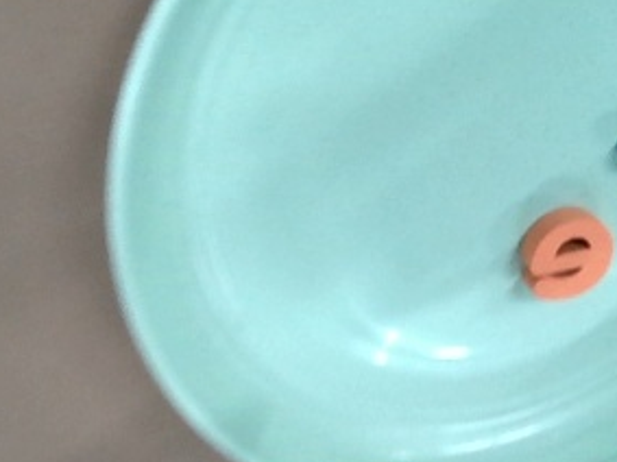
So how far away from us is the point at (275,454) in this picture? 22.4 cm.
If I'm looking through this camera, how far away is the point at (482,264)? 23.0 cm.
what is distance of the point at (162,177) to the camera 19.3 cm.
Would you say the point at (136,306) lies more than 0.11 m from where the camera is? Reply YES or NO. YES.
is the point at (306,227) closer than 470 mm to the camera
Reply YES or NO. YES.
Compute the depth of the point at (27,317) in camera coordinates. 21.8 cm.
